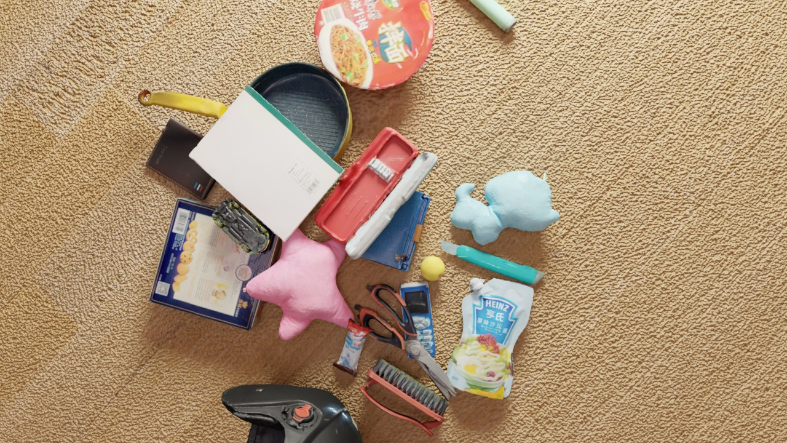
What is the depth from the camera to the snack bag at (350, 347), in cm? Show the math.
Edges: (360, 324), (343, 371)
Physical size across the line of sight: about 8.1 cm
Size in the image = sqrt((360 - 343)^2 + (371 - 324)^2) = 50 px
Focal length: about 560 px
Depth = focal length * physical size / size in the image = 560 * 8.1 / 50 = 90.7 cm
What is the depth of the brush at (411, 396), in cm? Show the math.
Edges: (367, 373), (444, 419)
Physical size across the line of sight: about 14.5 cm
Size in the image = sqrt((444 - 367)^2 + (419 - 373)^2) = 90 px
Depth = focal length * physical size / size in the image = 560 * 14.5 / 90 = 90.2 cm
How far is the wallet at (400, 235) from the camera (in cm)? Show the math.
Edges: (417, 191), (390, 266)
Physical size across the line of sight: about 13.3 cm
Size in the image = sqrt((417 - 390)^2 + (266 - 191)^2) = 80 px
Depth = focal length * physical size / size in the image = 560 * 13.3 / 80 = 93.1 cm
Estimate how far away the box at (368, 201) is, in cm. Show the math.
Edges: (411, 142), (332, 238)
Physical size across the line of sight: about 19.6 cm
Size in the image = sqrt((411 - 332)^2 + (238 - 142)^2) = 124 px
Depth = focal length * physical size / size in the image = 560 * 19.6 / 124 = 88.5 cm
